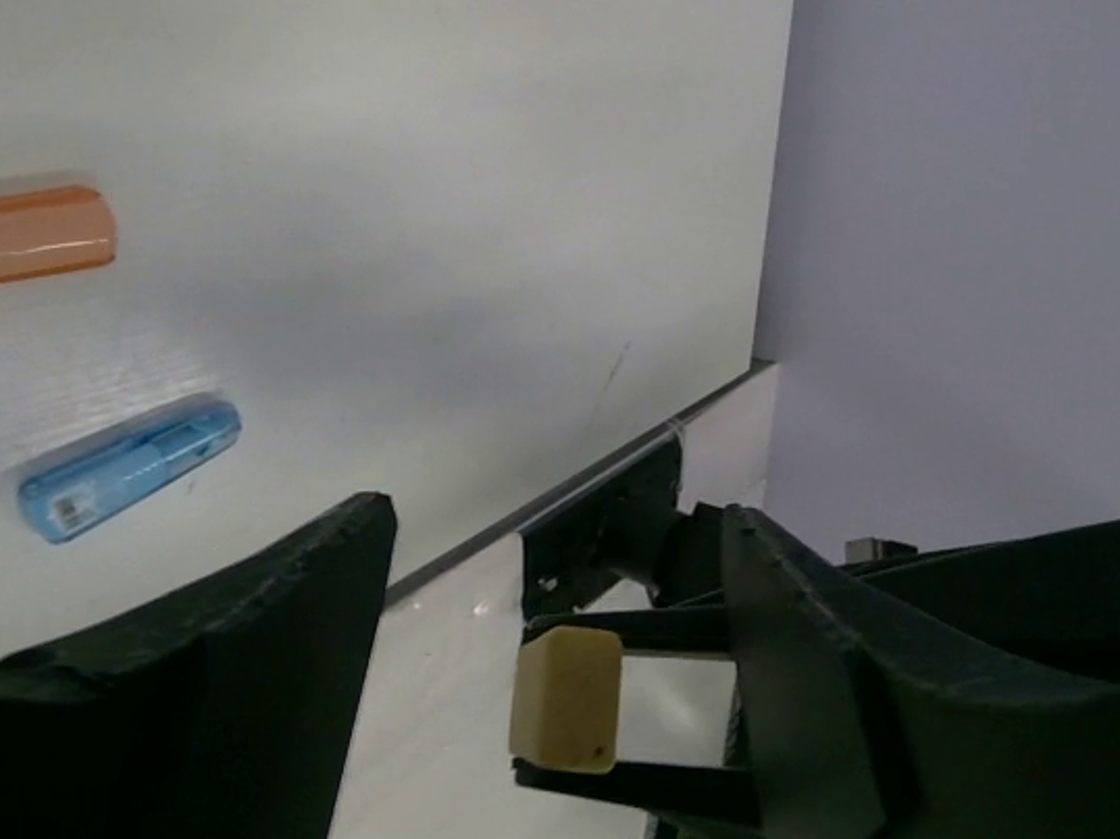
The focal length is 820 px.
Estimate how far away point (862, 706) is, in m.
0.072
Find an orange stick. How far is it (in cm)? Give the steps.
Position in the image: (13, 236)
Edge pixels: (7, 196), (21, 280)
Apparent span = √((21 − 7)² + (280 − 196)²) = 85 px
Physical span ≈ 2.7 cm
Distance from the camera = focal length × physical span ÷ apparent span = 820 × 2.7 ÷ 85 = 26.0 cm
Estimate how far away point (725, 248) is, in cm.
68.1
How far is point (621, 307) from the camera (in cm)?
57.9
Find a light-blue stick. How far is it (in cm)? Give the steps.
Position in the image: (128, 467)
Edge pixels: (113, 424), (143, 497)
Apparent span = √((143 − 113)² + (497 − 424)²) = 79 px
Physical span ≈ 3.0 cm
Distance from the camera = focal length × physical span ÷ apparent span = 820 × 3.0 ÷ 79 = 31.1 cm
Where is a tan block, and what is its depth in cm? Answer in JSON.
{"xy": [567, 696], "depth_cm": 13.5}
